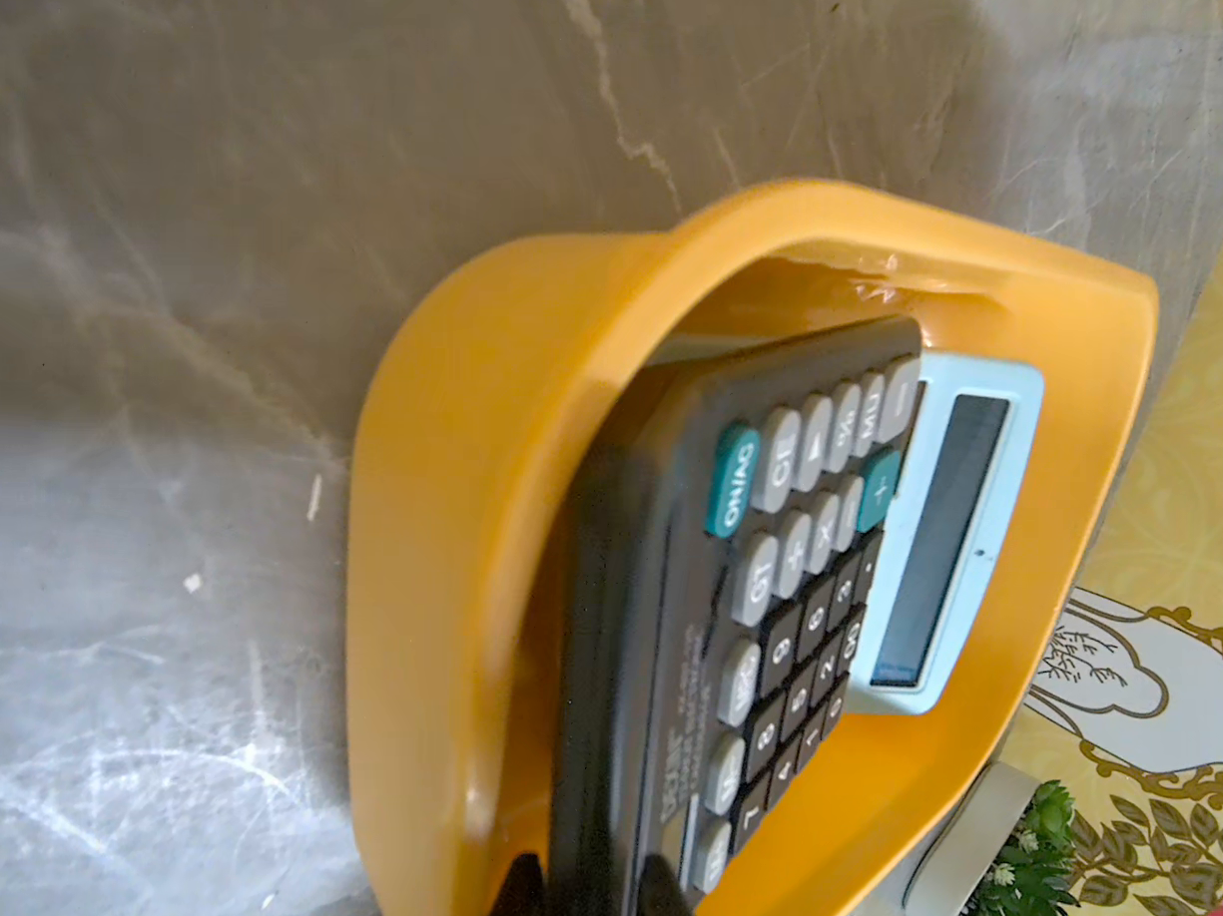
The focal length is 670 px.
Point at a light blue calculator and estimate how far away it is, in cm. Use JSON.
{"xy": [956, 514], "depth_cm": 21.3}
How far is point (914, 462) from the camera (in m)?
0.20
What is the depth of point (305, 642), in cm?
12.7
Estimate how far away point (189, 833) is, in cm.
12.5
